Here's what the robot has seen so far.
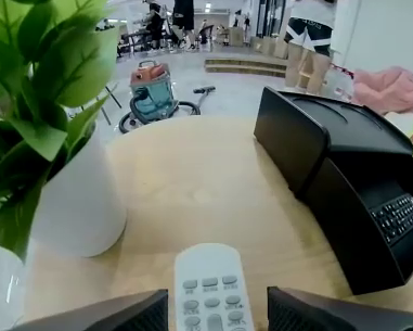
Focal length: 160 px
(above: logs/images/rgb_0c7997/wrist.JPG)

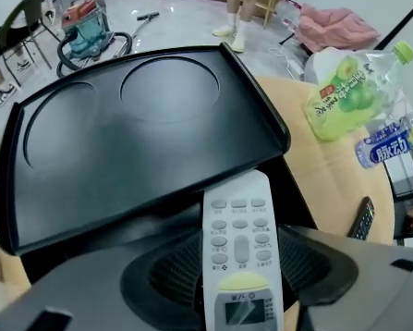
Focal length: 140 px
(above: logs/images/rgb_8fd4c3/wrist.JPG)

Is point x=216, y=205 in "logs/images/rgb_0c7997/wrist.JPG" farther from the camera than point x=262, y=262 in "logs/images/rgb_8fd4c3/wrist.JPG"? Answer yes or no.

yes

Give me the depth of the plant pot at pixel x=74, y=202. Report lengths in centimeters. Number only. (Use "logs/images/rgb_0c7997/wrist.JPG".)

9.1

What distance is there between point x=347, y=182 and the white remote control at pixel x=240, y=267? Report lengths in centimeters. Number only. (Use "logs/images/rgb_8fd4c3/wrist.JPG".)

26.5

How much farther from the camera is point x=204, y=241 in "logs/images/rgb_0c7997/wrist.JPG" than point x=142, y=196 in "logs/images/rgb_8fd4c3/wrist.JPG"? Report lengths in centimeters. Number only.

5.9

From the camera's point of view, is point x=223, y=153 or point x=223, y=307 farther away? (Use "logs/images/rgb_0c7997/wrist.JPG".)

point x=223, y=153

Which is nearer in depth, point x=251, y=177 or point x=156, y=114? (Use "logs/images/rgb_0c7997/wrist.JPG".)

point x=251, y=177

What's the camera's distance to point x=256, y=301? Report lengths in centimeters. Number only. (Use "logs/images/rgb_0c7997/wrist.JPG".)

9.7

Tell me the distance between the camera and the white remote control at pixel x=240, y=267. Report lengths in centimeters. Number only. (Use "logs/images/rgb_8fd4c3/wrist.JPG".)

7.3

